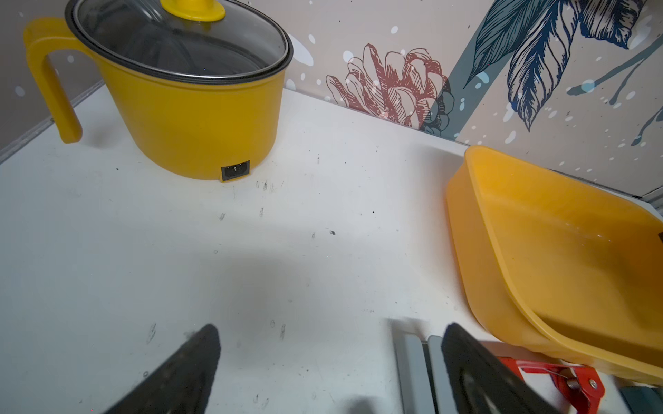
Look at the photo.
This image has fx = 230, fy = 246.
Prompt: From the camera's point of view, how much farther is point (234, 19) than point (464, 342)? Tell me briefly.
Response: The extra depth of point (234, 19) over point (464, 342) is 14.0 centimeters.

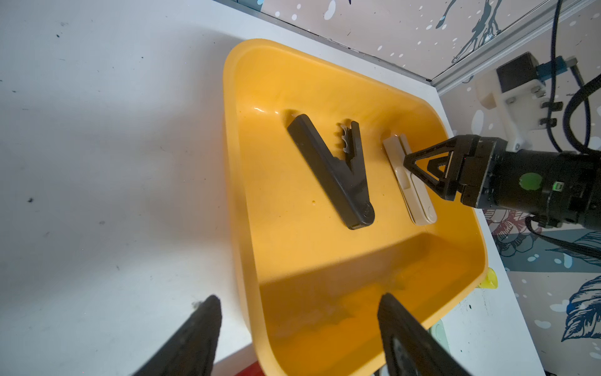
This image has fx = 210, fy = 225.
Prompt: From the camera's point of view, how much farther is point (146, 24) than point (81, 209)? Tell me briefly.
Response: The extra depth of point (146, 24) over point (81, 209) is 5.9 centimeters.

